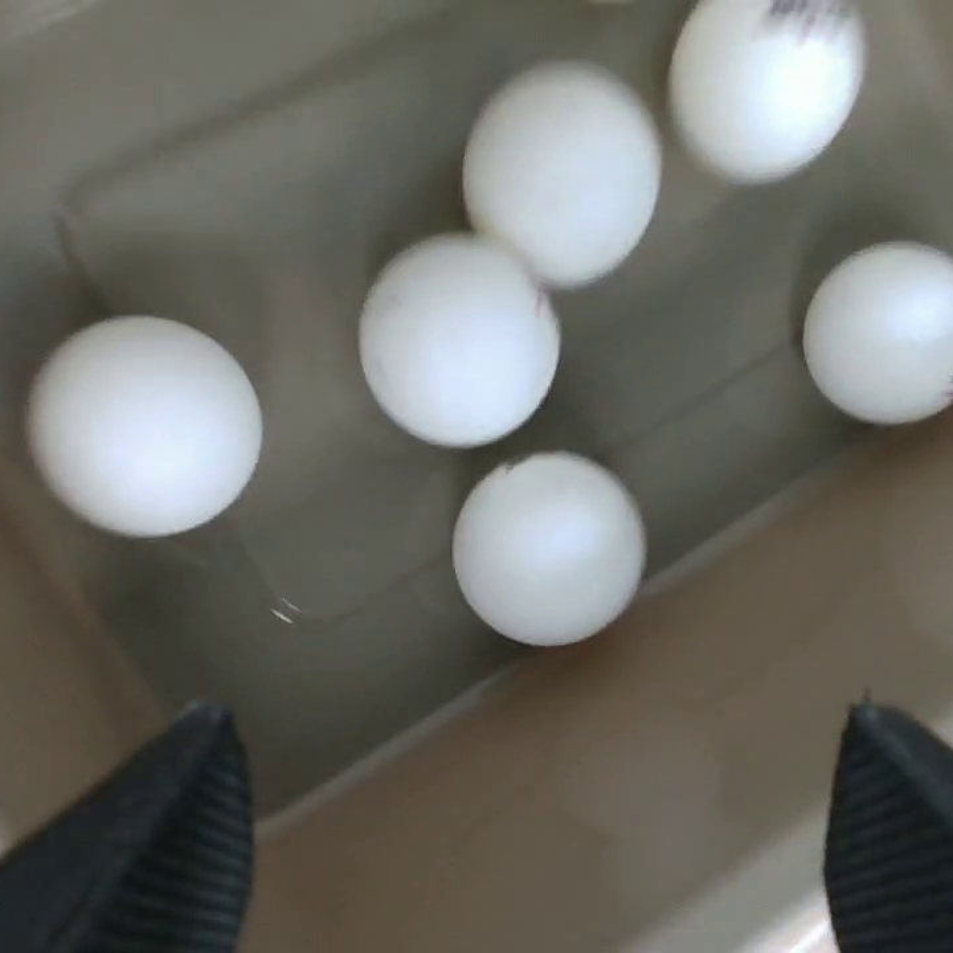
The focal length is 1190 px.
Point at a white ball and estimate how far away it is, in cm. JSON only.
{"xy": [146, 408], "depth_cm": 20.7}
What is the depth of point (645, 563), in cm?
27.9
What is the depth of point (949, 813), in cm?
9.2
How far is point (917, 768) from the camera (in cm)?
9.9
